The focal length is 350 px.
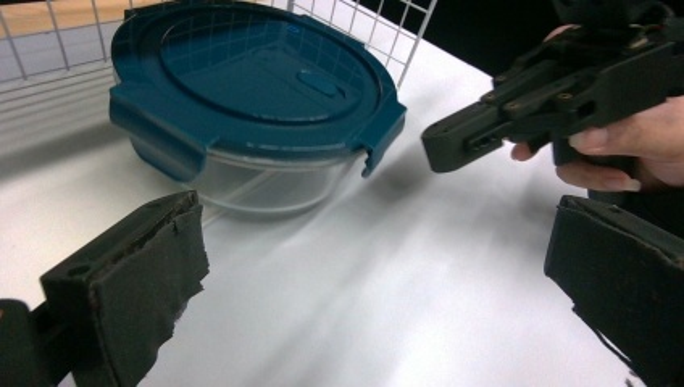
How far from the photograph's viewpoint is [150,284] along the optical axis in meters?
0.066

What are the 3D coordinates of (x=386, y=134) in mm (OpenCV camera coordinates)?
(22, -30, 178)

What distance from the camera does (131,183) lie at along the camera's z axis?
0.636 feet

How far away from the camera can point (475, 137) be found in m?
0.184

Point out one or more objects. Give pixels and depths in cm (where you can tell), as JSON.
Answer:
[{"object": "clear glass bowl", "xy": [266, 183]}, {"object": "teal lid", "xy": [250, 76], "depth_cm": 17.6}]

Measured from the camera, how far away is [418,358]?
0.187 metres

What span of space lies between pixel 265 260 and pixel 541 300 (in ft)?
0.614

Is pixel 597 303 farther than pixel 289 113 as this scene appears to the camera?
No

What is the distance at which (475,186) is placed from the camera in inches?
12.11

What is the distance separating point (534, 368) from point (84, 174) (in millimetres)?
275

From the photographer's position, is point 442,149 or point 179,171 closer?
point 179,171

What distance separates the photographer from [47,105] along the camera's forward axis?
0.214 metres

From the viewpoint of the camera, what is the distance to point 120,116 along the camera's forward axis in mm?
146

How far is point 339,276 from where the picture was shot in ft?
0.681

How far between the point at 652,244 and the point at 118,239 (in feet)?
0.325

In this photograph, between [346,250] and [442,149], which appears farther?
[346,250]

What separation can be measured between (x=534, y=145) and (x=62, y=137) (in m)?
0.288

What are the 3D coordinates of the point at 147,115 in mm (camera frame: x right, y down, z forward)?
(-79, -32, 141)
